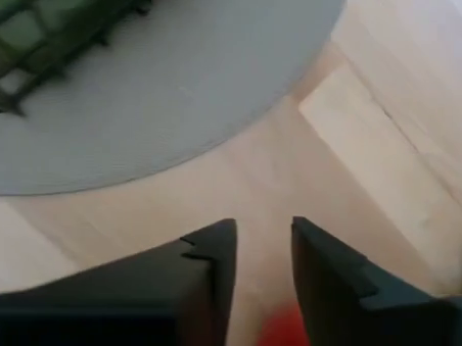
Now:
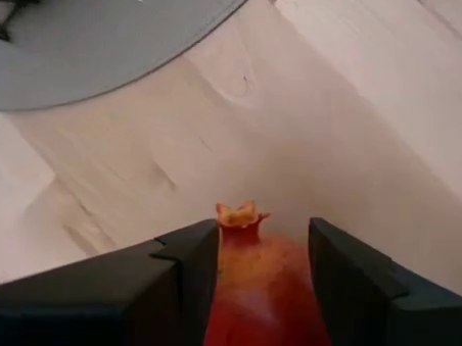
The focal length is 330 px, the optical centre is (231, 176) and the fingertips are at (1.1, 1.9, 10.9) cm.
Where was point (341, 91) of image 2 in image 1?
[342, 177]
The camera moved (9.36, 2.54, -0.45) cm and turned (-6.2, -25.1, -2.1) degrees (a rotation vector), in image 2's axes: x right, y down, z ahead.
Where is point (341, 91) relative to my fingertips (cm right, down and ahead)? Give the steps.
Same point in image 1: (342, 177)
Lens distortion: small
Without the rotation = (342, 177) rotated by (6.2, 25.1, 2.1) degrees = (548, 144)
Parallax in x = 548 − 341 = 207 px
Pixels from centre = 548 − 231 = 317 px
Depth = (focal length × move right − pixels from centre × move ahead) / parallax = (330 × 9.36 − 317 × (-0.45)) / 207 = (3088.8 − (-142.65)) / 207 = 3231.45 / 207 = 15.6 cm
Right of the camera = (x − centre x) × depth / focal length = (341 − 231) × 15.6 / 330 = 5.2 cm
Down from the camera = (y − centre y) × depth / focal length = (91 − 176) × 15.6 / 330 = -4.0 cm
From the fingertips = (right, down, depth) − fingertips = (5.2, -4.0, 15.6) − (1.1, 1.9, 10.9) = (4.1, -5.9, 4.7) cm
Between the fingers? no
